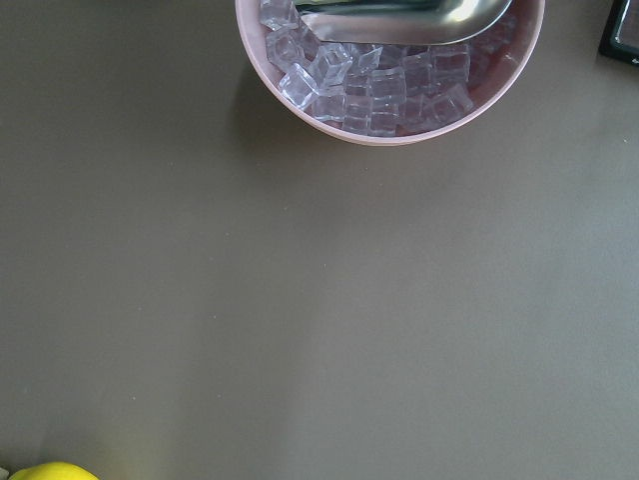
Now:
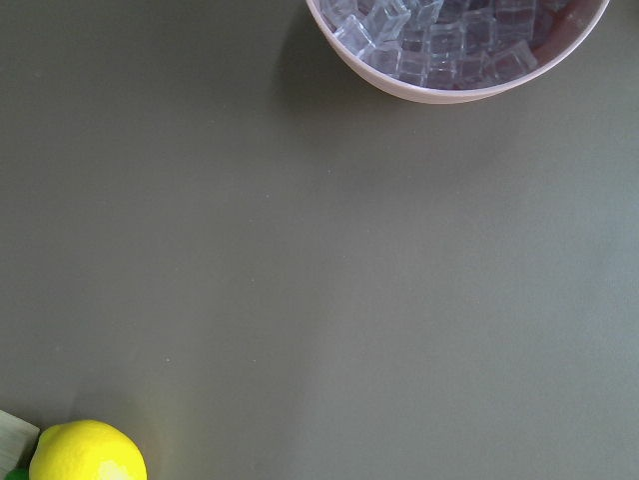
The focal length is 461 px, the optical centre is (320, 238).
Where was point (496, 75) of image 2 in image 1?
[436, 116]
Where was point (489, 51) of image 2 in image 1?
[429, 94]
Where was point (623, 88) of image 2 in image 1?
[563, 120]
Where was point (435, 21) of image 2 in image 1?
[377, 66]
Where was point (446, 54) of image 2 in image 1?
[389, 96]
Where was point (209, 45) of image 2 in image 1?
[165, 90]
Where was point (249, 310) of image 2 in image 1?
[211, 346]
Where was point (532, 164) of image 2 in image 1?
[479, 196]
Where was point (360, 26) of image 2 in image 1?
[304, 74]
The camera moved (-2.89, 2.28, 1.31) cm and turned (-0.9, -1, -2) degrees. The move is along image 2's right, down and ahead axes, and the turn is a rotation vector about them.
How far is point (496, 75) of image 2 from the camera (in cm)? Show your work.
Same point in image 1: (436, 116)
Lens distortion: small
With the camera's turn undone = (436, 116) rotated by (0.9, 1, 2) degrees = (449, 112)
Disparity in x = 449 − 496 = -47 px
Pixels from centre = 449 − 320 = 129 px
Depth = (focal length × move right − pixels from centre × move ahead) / disparity = (461 × (-2.89) − 129 × 1.31) / (-47) = (-1332.29 − 168.99) / (-47) = -1501.28 / (-47) = 31.9 cm
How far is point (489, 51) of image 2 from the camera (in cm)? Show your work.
Same point in image 1: (429, 94)
Lens distortion: small
With the camera's turn undone = (429, 94) rotated by (0.9, 1, 2) degrees = (443, 89)
Disparity in x = 443 − 489 = -46 px
Pixels from centre = 443 − 320 = 123 px
Depth = (focal length × move right − pixels from centre × move ahead) / disparity = (461 × (-2.89) − 123 × 1.31) / (-46) = (-1332.29 − 161.13) / (-46) = -1493.42 / (-46) = 32.5 cm
